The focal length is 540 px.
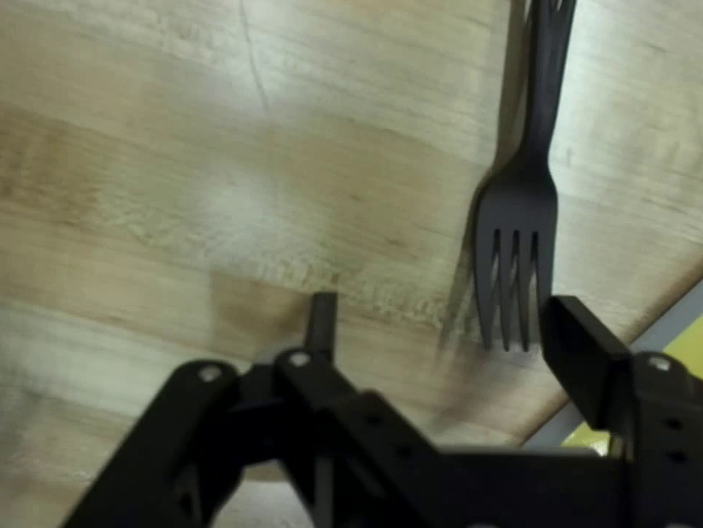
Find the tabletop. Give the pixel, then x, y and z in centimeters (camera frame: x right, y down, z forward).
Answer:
(174, 183), at (-4.9, -2.2, 15.0)

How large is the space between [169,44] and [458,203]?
91 mm

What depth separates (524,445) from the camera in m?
0.178

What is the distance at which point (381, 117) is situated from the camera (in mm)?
153

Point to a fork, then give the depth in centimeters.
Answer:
(518, 198), 16.0 centimeters

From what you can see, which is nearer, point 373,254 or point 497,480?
point 497,480

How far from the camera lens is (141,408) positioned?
6.40 inches

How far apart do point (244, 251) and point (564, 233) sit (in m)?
0.097

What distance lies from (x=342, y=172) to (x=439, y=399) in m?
0.078

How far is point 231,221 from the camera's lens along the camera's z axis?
15.4 centimetres

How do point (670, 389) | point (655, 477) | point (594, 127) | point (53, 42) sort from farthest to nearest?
point (594, 127) → point (53, 42) → point (670, 389) → point (655, 477)

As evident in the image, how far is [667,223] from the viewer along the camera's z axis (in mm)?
169

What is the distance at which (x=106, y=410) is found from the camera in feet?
0.529

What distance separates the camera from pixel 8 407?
0.518 ft

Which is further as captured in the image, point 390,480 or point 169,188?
point 169,188

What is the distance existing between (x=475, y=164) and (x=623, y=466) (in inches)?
3.67

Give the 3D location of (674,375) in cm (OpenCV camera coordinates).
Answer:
(6.9, 2.4, 11.6)

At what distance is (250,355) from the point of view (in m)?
0.163

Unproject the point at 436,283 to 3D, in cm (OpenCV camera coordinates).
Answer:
(2.6, 0.6, 16.5)
